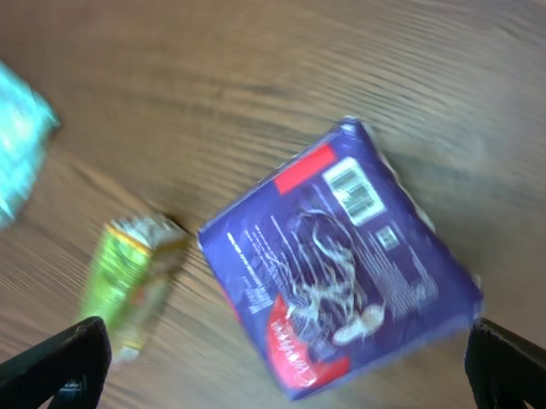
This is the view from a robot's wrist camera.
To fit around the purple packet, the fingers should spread 11.8cm.
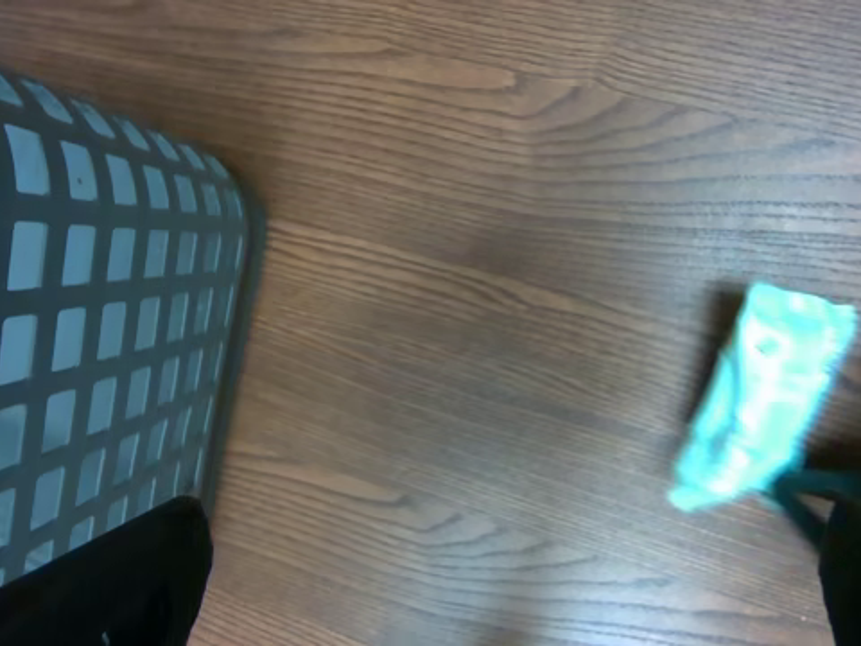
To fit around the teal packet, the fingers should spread 5.9cm.
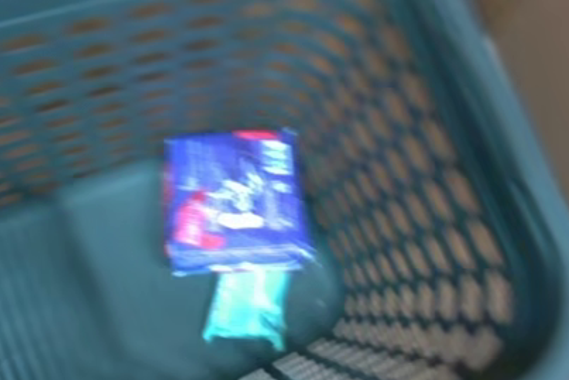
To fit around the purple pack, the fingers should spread 11.6cm.
